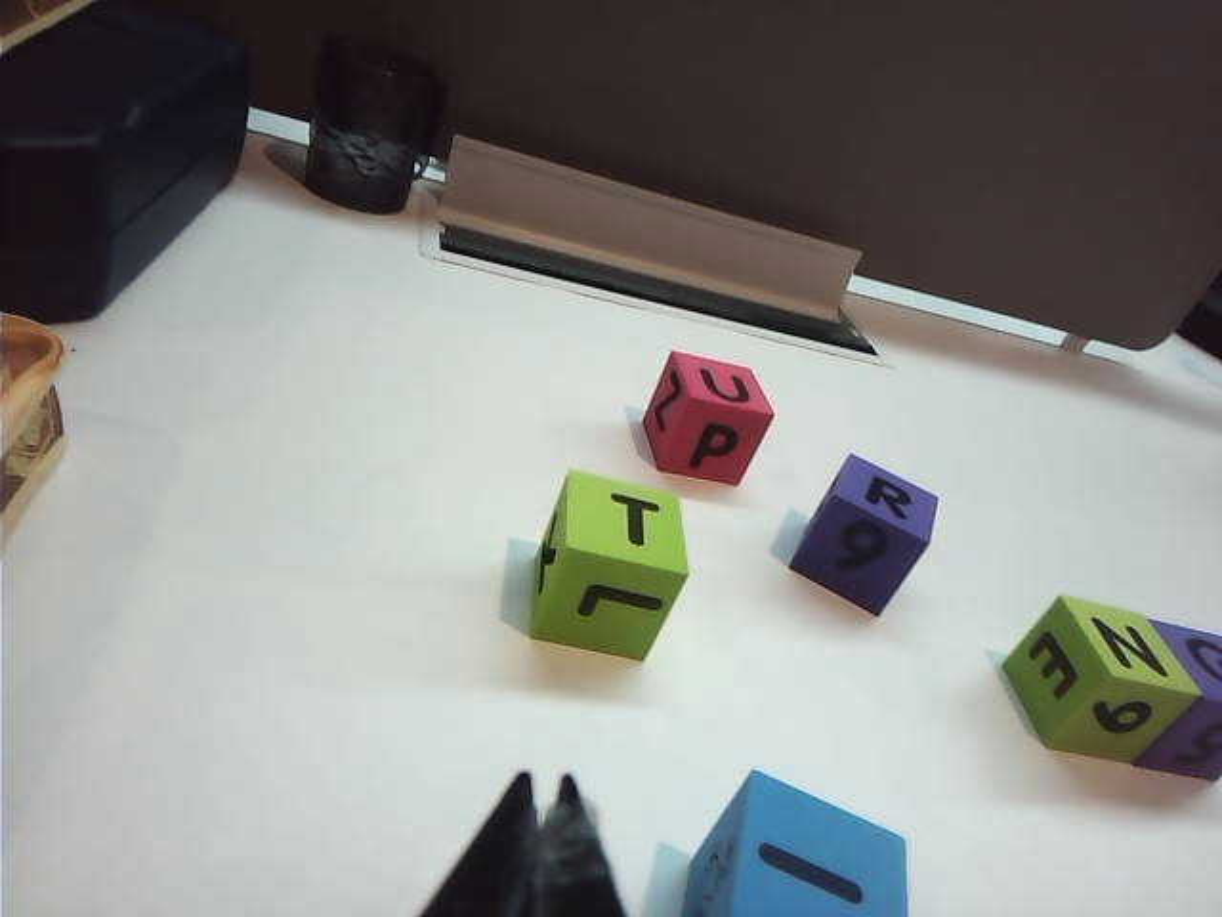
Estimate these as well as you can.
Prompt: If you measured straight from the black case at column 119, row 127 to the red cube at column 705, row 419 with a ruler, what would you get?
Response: approximately 12.2 inches

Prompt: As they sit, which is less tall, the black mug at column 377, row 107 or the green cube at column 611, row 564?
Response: the green cube

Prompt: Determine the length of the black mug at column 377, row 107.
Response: approximately 4.5 inches

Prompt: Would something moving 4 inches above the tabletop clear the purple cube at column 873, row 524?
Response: yes

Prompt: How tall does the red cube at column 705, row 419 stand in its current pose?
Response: approximately 2.0 inches

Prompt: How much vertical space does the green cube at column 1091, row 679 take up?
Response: approximately 2.0 inches

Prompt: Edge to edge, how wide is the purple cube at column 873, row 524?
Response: approximately 2.0 inches

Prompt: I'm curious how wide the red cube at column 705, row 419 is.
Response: approximately 2.7 inches

